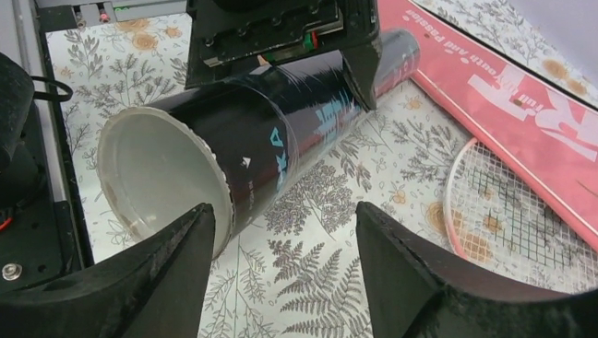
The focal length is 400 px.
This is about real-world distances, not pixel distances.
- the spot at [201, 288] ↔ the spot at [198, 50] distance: 16.3 centimeters.
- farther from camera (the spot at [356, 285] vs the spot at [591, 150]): The spot at [591, 150].
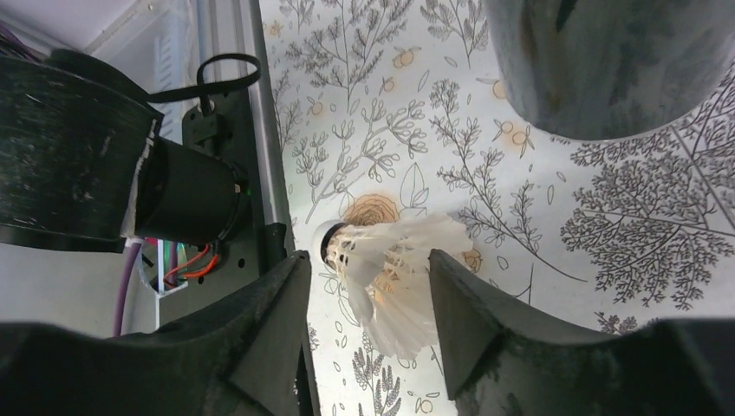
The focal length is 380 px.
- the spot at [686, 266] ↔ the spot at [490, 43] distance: 14.3 centimeters.
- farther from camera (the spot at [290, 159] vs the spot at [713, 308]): The spot at [290, 159].
